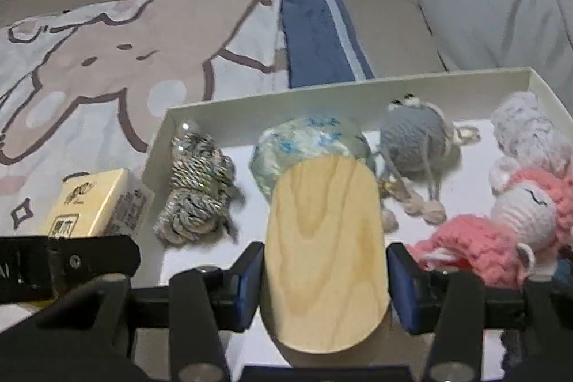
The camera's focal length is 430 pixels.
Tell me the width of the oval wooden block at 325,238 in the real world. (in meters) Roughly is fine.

From the image, the width of the oval wooden block at 325,238 is estimated at 0.04 meters.

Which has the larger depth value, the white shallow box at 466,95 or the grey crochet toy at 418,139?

Of the white shallow box at 466,95 and the grey crochet toy at 418,139, the one farther from the camera is the white shallow box.

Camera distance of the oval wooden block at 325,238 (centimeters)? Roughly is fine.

Measured from the camera, the oval wooden block at 325,238 is 13 centimeters away.

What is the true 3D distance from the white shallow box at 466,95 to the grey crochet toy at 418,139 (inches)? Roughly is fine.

Straight-line distance, the white shallow box at 466,95 to the grey crochet toy at 418,139: 3 inches.

